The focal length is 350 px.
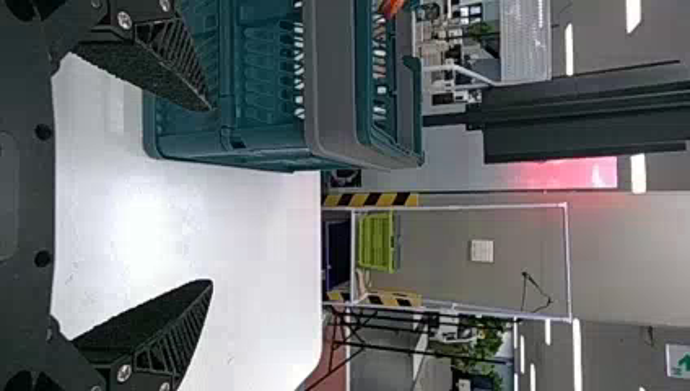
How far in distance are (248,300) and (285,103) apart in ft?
1.11

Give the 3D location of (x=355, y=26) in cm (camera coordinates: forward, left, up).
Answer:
(28.9, -0.4, 13.7)

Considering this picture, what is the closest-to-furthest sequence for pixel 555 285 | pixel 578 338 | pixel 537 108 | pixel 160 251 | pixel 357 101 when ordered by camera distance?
pixel 357 101 → pixel 160 251 → pixel 537 108 → pixel 555 285 → pixel 578 338

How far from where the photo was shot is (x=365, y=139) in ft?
0.96

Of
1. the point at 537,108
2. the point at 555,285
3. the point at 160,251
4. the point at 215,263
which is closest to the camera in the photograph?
the point at 160,251

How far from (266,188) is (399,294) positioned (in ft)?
6.10

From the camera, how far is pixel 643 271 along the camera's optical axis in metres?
1.83

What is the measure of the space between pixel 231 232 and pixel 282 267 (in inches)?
6.23

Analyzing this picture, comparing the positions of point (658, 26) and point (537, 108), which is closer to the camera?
point (537, 108)

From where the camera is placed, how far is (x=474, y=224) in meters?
2.14

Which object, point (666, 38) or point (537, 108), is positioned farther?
point (666, 38)

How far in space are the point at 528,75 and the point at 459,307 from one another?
4.254 feet

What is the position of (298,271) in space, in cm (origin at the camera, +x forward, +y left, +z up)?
(69.0, 10.1, -15.1)

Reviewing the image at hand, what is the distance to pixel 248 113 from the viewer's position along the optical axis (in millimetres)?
337

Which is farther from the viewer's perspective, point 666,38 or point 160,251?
point 666,38

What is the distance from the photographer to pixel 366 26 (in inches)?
11.18

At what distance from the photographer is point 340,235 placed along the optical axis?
2197 mm

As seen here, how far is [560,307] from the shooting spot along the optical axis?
1956mm

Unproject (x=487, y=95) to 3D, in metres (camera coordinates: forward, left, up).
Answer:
(1.482, -0.577, 0.415)

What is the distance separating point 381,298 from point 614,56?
3.65 meters

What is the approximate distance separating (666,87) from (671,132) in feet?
0.55

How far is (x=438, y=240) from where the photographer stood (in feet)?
7.25

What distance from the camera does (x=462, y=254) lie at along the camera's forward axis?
215.0cm
